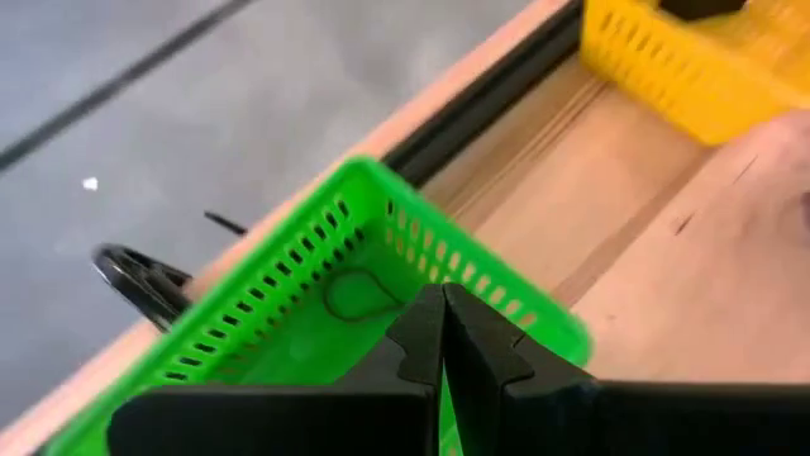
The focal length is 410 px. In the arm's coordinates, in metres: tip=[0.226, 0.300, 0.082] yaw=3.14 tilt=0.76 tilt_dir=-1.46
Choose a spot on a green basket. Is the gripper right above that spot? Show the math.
Green basket: pixel (294, 317)
Spot straight below the gripper: (450, 346)
Offset right in the image ≈ -0.073 m
Offset up in the image ≈ 0.014 m
Image right, in the arm's axes = (cos(yaw), sin(yaw)) = (cos(3.14), sin(3.14)) = (-1.000, 0.002)
Image up, in the arm's axes = (-sin(yaw), cos(yaw)) = (-0.002, -1.000)
Move = offset right * image right + offset up * image up = -0.073 * (-1.000, 0.002) + 0.014 * (-0.002, -1.000) = (0.073, -0.014) m
Goal = tip + move = (0.226, 0.300) + (0.073, -0.014) = (0.299, 0.286) m
Distance to move = sqrt(0.073^2 + (-0.014)^2) = 0.074 m
Lined up (within 0.02 m)? 0.074 >= 0.02, so no
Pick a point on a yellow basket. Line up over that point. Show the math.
Yellow basket: pixel (718, 69)
Spot straight below the gripper: (450, 346)
Offset right in the image ≈ 0.120 m
Offset up in the image ≈ 0.106 m
Image right, in the arm's axes = (cos(yaw), sin(yaw)) = (cos(3.14), sin(3.14)) = (-1.000, 0.002)
Image up, in the arm's axes = (-sin(yaw), cos(yaw)) = (-0.002, -1.000)
Move = offset right * image right + offset up * image up = 0.120 * (-1.000, 0.002) + 0.106 * (-0.002, -1.000) = (-0.120, -0.106) m
Goal = tip + move = (0.226, 0.300) + (-0.120, -0.106) = (0.106, 0.194) m
Distance to move = sqrt((-0.120)^2 + (-0.106)^2) = 0.160 m
Lined up to begin with (within 0.02 m)? 0.160 >= 0.02, so no
